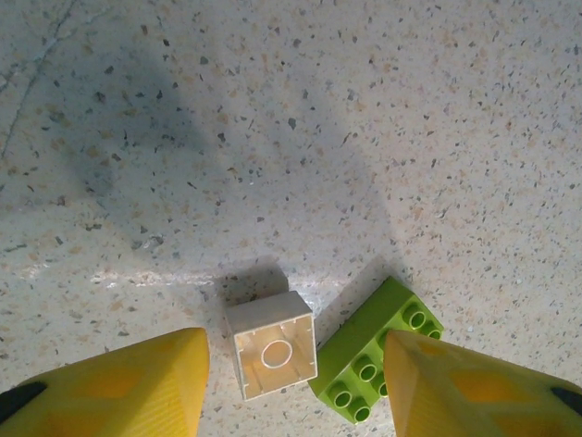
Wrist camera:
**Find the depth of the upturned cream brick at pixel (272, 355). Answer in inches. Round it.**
Approximately 6in

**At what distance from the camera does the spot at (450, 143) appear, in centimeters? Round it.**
Approximately 17cm

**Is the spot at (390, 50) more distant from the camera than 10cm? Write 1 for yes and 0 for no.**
1

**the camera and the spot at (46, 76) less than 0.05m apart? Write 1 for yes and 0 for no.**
0

